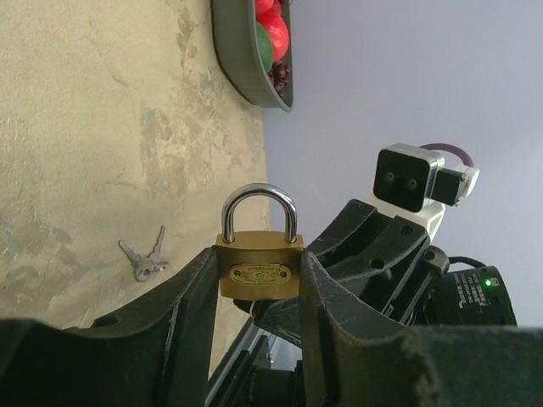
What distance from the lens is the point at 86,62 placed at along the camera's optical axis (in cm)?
22.1

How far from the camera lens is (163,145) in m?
0.308

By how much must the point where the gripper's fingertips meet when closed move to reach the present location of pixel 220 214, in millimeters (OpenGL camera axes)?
(-65, 14, -280)

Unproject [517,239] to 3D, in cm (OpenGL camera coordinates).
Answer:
(45.1, -6.3, -61.4)

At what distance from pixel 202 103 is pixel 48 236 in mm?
250

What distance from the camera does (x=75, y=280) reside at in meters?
0.205

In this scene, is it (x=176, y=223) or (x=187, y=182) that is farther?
(x=187, y=182)

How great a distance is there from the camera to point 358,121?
0.657 meters

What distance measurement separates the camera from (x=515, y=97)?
0.583m

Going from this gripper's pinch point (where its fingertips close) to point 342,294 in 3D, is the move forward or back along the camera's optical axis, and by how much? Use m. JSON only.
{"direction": "back", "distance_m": 0.051}

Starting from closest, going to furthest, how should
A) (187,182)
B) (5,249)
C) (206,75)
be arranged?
(5,249) < (187,182) < (206,75)

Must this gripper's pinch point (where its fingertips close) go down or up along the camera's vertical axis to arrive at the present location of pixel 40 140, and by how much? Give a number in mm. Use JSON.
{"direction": "up", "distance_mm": 62}

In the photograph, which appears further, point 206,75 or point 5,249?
point 206,75

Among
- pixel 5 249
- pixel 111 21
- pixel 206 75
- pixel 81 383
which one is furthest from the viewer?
pixel 206 75

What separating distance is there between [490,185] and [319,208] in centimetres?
32.6

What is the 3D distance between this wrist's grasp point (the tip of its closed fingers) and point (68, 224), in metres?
0.132

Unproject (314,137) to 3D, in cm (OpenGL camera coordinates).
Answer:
(7.7, 14.1, -68.2)

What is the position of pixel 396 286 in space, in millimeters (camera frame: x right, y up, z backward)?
(72, -48, -198)

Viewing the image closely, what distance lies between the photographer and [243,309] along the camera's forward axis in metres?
0.162

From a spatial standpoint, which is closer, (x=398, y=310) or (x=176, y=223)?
(x=398, y=310)

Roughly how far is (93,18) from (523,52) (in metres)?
0.669

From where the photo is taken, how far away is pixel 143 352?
0.154ft

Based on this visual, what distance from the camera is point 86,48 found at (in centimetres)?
22.1

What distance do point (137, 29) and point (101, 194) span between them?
149mm

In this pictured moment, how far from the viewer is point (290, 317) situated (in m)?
0.158

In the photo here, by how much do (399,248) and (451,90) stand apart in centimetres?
53.7

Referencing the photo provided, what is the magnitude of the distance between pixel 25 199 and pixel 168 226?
14.0 cm
